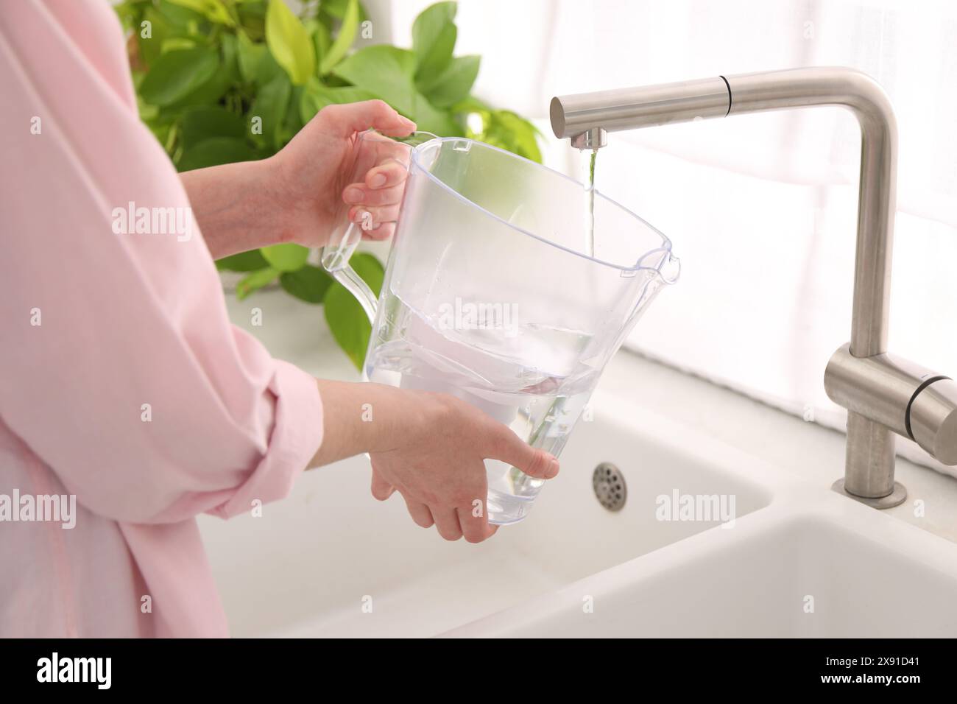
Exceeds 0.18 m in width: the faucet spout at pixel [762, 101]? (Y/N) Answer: Y
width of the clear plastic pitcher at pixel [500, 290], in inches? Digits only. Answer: 7.6
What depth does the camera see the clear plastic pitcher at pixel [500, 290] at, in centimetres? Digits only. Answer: 96.1
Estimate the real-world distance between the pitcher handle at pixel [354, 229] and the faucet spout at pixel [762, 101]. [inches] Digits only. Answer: 11.4
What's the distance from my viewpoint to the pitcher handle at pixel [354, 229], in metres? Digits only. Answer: 1.135
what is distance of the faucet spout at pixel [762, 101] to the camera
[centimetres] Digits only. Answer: 107.0
